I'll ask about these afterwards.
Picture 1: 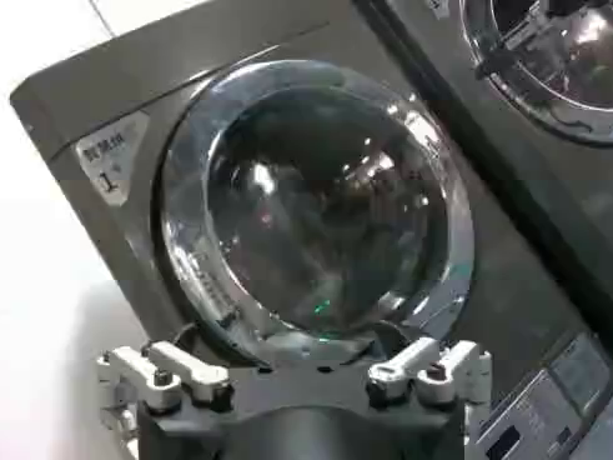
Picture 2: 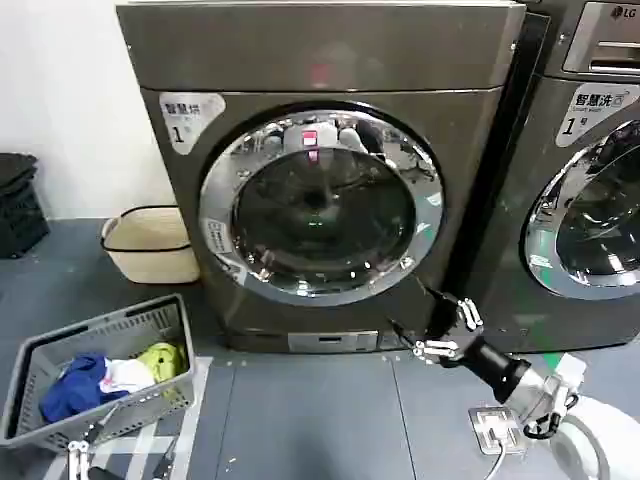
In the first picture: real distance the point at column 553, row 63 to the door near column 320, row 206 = 27.2in
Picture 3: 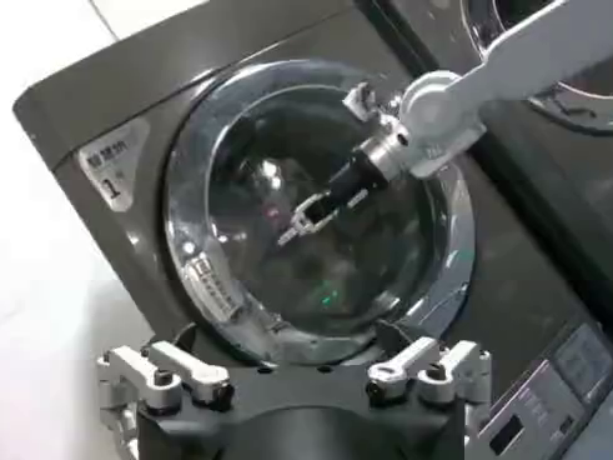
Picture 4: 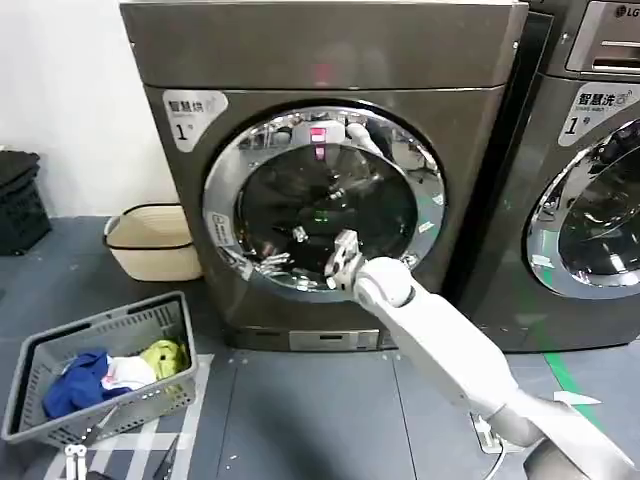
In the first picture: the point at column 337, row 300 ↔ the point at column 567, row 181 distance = 22.8in
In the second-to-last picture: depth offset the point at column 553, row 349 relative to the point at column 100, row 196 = 5.6in
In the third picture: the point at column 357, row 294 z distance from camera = 28.7in
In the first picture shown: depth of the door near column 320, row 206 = 29.6in
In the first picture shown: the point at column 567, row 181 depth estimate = 36.0in
